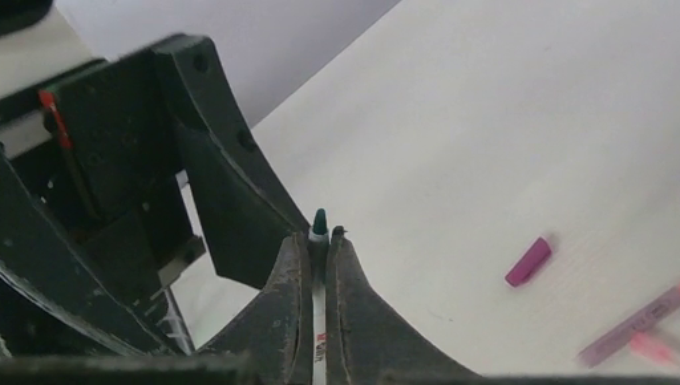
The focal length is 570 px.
Q: Please tell me the depth of point x=31, y=242 as seen from the camera.
A: 15.2 centimeters or so.
Q: depth from camera for point x=619, y=20
A: I'd say 53.3 centimeters.
Q: Which one's nearer, point x=35, y=309 or point x=304, y=335?
A: Point x=304, y=335, it seems.
Q: Can you tell how far point x=539, y=60 is from the camera?
A: That's 55.1 centimeters.
